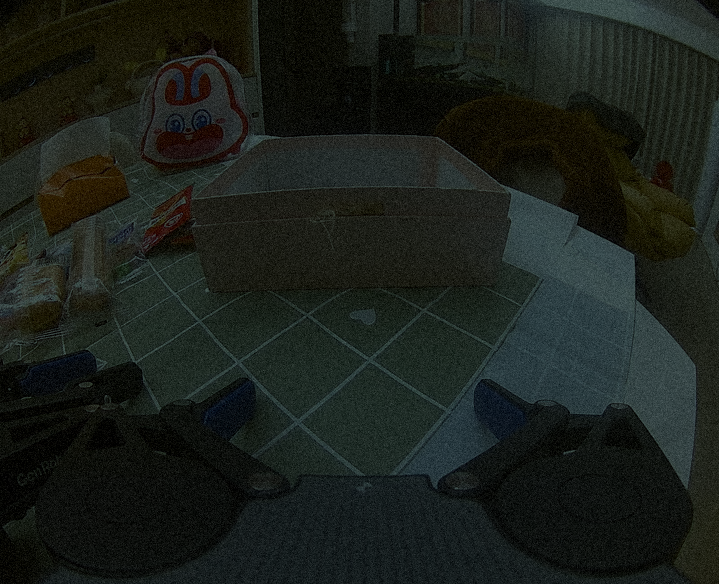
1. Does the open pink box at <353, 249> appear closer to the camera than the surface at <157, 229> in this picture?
yes
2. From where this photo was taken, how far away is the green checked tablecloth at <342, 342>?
0.181 m
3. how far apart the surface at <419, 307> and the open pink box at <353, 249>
0.053 m
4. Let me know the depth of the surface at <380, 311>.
0.200 m
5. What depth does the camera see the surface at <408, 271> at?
0.211 m
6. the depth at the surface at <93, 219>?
0.251 m
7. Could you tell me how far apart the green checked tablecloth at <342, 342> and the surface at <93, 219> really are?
0.294 m
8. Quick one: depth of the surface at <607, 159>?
0.473 m
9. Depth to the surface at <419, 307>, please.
0.203 m
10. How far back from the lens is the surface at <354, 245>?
0.198 m
